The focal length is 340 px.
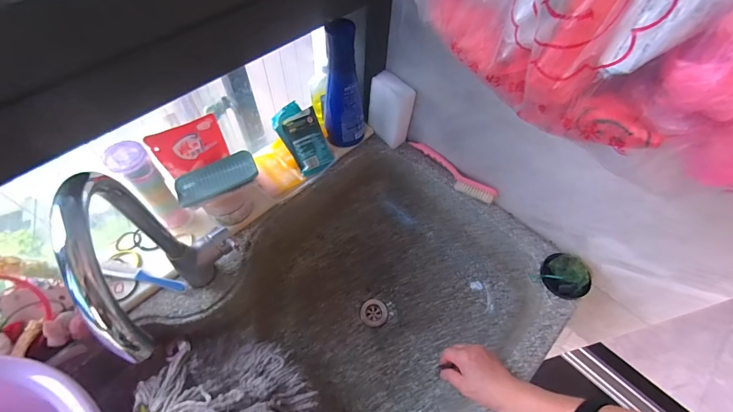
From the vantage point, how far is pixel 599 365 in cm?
127.8

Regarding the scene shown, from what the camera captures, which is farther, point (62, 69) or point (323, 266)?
point (323, 266)

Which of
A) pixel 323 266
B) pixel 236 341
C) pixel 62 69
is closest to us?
pixel 62 69

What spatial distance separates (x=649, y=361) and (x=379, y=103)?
1.474 metres

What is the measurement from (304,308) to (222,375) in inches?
9.58

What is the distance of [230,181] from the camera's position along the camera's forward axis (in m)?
0.589

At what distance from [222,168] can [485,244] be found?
0.554 meters

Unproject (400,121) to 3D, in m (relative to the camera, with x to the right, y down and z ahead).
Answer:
(0.070, -0.175, 0.709)

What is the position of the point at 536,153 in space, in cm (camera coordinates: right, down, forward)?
(27.7, -8.6, 55.2)

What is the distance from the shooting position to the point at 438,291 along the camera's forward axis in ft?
2.661

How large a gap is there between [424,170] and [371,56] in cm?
25.9

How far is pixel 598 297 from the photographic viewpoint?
26.09 inches

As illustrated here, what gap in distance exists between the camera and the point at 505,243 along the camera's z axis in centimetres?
69.2

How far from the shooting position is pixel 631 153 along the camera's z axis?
0.287m

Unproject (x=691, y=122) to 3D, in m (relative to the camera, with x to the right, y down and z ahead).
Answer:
(0.234, -0.060, 0.244)

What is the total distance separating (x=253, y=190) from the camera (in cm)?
65.0

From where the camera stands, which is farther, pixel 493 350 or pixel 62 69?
pixel 493 350

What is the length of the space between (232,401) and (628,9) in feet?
1.935

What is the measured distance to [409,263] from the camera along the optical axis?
847 mm

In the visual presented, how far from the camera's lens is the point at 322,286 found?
799 mm

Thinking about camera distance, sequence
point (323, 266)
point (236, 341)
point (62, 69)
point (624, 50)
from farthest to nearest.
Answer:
point (323, 266) → point (236, 341) → point (62, 69) → point (624, 50)

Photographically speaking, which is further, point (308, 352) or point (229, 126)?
point (229, 126)

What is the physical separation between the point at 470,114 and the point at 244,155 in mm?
404
